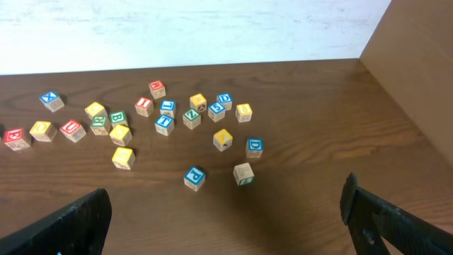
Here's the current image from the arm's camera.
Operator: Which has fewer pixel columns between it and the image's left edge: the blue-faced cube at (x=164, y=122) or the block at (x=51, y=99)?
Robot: the block
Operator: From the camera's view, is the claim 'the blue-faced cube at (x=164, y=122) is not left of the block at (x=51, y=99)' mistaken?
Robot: no
